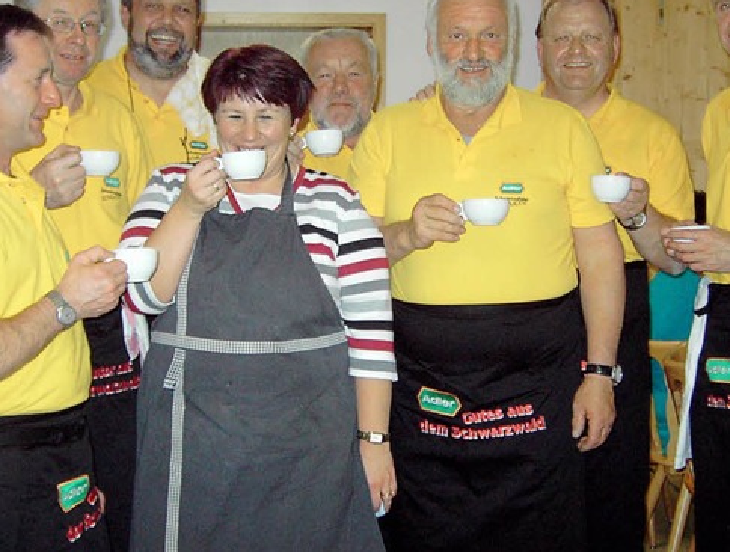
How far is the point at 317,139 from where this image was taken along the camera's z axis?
2.80 m

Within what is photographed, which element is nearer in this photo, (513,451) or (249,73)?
(249,73)

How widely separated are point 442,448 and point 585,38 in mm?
1316

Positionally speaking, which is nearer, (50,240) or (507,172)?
(50,240)

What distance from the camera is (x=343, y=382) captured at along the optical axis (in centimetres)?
218

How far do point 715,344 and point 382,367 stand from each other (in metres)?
1.04

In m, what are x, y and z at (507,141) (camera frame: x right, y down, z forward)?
(0.36, -0.34, 2.58)

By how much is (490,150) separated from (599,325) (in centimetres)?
53

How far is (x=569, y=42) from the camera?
308 centimetres

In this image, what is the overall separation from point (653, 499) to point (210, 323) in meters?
2.77

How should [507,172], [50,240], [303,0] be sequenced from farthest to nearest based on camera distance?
[303,0] → [507,172] → [50,240]

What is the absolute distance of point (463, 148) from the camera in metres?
2.59

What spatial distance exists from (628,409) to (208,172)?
149cm

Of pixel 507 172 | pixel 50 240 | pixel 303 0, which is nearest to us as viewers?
pixel 50 240

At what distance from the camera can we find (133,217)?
2.23 metres

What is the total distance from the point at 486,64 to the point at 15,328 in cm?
137

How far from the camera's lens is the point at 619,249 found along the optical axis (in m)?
2.62

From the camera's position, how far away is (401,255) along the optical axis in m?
2.52

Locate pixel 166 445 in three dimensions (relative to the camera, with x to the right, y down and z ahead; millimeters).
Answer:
(-410, 350, 2104)

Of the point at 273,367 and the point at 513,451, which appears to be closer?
the point at 273,367

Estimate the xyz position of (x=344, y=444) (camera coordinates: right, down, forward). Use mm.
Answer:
(-43, 358, 2170)

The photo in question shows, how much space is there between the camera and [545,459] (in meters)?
2.60

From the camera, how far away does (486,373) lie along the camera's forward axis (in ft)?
8.43
